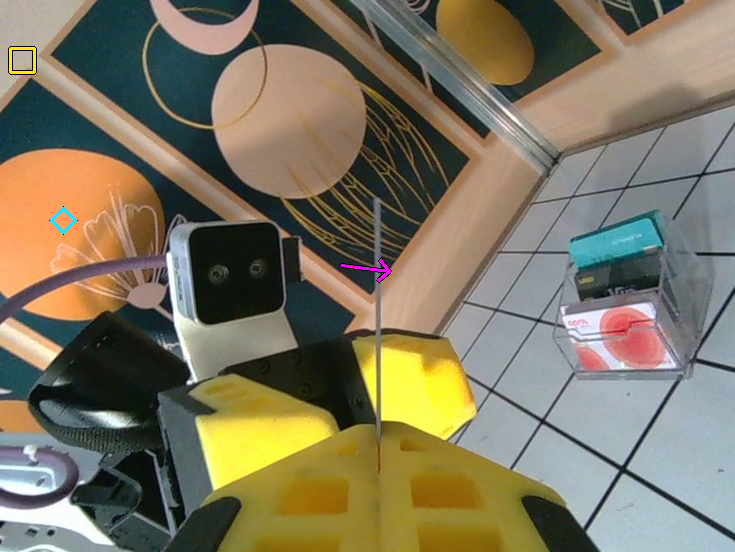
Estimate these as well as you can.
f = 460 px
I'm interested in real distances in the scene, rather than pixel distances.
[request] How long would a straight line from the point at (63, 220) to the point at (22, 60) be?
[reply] 236 millimetres
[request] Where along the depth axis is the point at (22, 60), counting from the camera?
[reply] 658 millimetres
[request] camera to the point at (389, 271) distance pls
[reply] 800 millimetres
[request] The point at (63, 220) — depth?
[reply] 680 millimetres
